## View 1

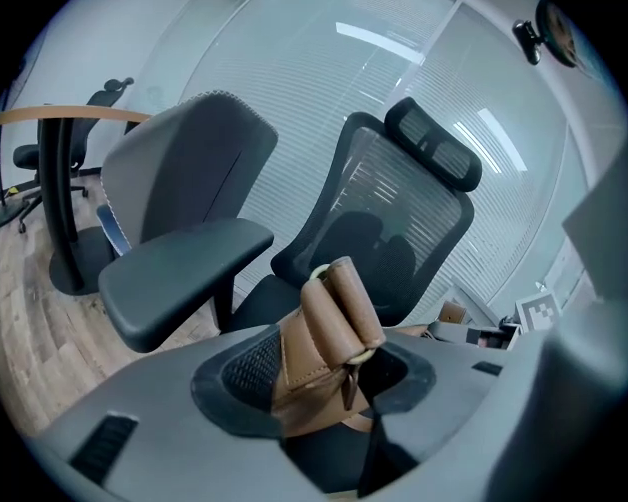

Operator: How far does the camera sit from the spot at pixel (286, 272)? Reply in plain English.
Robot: The picture puts the spot at pixel (286, 272) at a depth of 433 mm.
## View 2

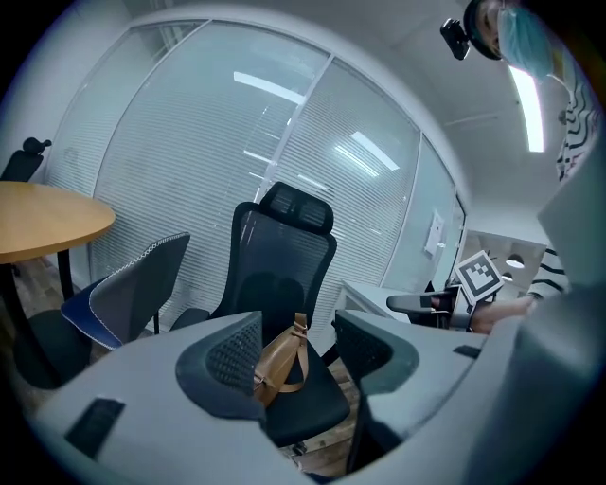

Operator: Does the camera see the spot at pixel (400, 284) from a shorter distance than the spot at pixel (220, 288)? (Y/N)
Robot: N
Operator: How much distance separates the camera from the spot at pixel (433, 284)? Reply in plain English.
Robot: The distance between the lens and the spot at pixel (433, 284) is 1506 mm.
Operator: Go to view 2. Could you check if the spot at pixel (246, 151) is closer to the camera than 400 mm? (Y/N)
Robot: N
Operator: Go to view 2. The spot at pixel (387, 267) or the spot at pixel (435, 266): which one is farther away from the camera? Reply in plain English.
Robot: Measured from the camera, the farther of the spot at pixel (387, 267) and the spot at pixel (435, 266) is the spot at pixel (435, 266).
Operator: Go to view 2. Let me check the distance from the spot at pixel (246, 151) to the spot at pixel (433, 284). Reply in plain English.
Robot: From the spot at pixel (246, 151) to the spot at pixel (433, 284) it is 2453 mm.
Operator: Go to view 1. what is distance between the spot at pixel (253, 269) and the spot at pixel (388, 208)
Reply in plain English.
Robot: The 3D distance between the spot at pixel (253, 269) and the spot at pixel (388, 208) comes to 661 mm.
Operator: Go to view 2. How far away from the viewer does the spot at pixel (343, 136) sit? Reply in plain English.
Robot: The depth of the spot at pixel (343, 136) is 764 mm.
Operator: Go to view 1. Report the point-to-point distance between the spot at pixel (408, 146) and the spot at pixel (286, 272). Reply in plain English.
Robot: The straight-line distance between the spot at pixel (408, 146) and the spot at pixel (286, 272) is 521 mm.
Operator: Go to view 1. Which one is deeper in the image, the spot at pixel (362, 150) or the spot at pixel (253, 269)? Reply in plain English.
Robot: Ranking the spot at pixel (253, 269) and the spot at pixel (362, 150) by depth, the farther comes out as the spot at pixel (253, 269).
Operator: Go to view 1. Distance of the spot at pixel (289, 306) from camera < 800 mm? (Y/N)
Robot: Y
